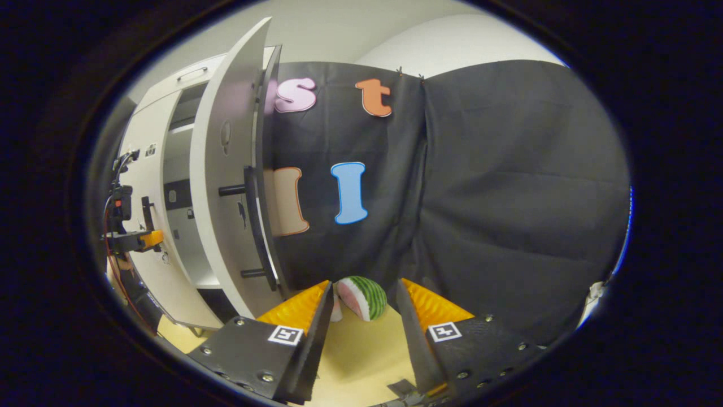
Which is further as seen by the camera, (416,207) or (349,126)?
(416,207)

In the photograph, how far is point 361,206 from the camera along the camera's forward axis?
0.748 metres

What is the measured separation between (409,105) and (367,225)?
0.668 meters

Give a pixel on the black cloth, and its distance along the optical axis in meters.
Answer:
[508, 186], 0.456 meters

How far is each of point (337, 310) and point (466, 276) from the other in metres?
0.546

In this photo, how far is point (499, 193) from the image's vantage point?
19.21 inches

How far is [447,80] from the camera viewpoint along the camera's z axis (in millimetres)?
585

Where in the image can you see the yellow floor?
(361, 350)

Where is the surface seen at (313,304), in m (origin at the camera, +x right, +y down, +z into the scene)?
(-0.034, 0.075, 0.104)

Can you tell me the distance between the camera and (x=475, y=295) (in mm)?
560

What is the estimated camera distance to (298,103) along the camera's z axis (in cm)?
57.8

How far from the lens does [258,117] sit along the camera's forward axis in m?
0.278

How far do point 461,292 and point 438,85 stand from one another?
3.592ft

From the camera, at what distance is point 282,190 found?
0.616 m

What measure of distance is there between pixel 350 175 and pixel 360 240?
1.043ft

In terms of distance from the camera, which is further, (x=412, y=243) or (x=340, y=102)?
(x=412, y=243)

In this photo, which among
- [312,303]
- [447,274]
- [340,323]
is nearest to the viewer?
[312,303]

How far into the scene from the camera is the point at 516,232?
0.434 meters

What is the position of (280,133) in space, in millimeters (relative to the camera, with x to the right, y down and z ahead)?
(-312, -322, 581)
